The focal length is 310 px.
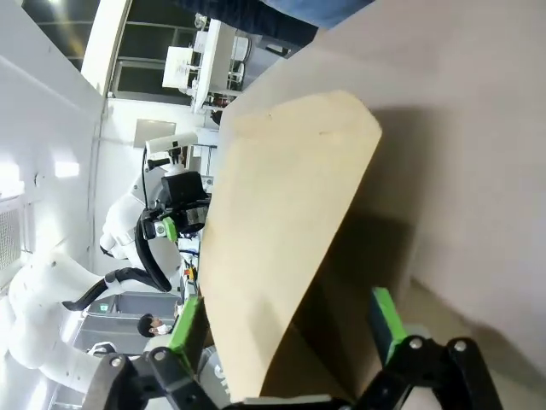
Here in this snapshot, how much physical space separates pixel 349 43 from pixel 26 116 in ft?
10.856

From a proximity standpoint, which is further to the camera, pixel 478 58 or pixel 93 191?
pixel 93 191

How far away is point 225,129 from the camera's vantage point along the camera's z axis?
73.9 centimetres

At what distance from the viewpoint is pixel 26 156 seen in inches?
93.54

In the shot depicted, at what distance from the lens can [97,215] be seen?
5289mm

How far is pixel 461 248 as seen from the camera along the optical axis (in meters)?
0.128

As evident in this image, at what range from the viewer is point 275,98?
407 millimetres

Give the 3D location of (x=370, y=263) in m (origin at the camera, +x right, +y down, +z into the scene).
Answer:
(0.065, 0.034, 0.197)

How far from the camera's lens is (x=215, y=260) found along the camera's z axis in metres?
0.275

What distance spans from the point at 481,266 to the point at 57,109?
414.1cm

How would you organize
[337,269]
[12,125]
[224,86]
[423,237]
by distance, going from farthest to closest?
[12,125] > [224,86] > [337,269] > [423,237]

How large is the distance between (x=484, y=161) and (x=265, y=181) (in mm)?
140

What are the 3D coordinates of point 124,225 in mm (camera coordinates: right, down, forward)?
(-249, 22, 475)

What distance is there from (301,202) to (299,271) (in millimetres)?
38

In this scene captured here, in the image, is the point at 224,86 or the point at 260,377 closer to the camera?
the point at 260,377

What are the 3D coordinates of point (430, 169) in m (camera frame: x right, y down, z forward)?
(0.085, -0.023, 0.152)

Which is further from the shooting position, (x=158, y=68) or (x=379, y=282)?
(x=158, y=68)

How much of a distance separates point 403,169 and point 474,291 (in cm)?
8.4

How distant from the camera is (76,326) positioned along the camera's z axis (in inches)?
158.49

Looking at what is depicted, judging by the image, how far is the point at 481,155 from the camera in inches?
4.70

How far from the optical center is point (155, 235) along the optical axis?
358mm

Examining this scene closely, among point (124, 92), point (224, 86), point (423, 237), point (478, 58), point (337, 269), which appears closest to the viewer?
point (478, 58)

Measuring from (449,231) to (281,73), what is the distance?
0.333 m
